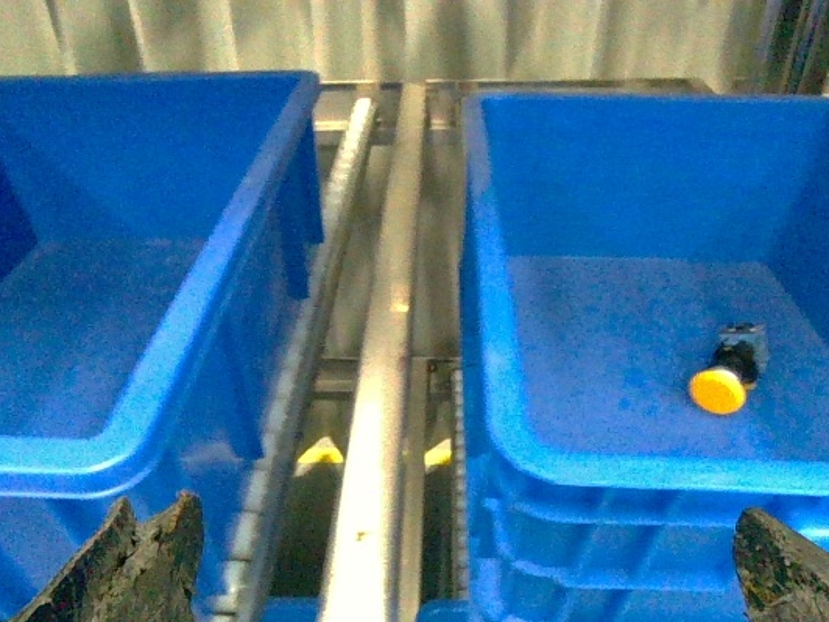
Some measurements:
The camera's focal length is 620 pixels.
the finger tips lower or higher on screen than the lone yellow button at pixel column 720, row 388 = lower
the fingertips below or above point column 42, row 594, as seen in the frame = above
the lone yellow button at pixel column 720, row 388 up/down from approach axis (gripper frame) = down by 0.171m
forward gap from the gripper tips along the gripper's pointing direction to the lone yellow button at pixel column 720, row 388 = 0.331m
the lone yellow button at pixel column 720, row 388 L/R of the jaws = right
